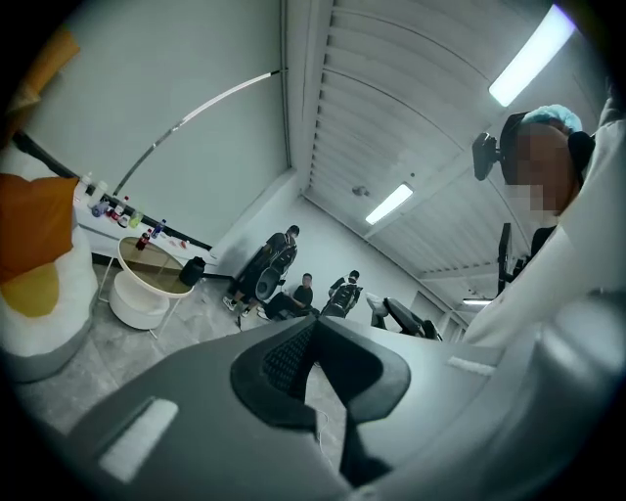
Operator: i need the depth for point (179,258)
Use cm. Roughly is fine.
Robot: 136 centimeters or so.
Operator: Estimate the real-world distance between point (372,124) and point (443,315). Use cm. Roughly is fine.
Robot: Straight line: 544 centimeters.
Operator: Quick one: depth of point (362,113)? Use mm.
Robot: Looks like 1383 millimeters.
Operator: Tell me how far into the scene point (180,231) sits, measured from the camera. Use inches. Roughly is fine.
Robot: 55 inches.
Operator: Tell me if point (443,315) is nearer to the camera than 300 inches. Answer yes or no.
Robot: Yes
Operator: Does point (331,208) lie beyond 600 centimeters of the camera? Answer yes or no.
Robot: No
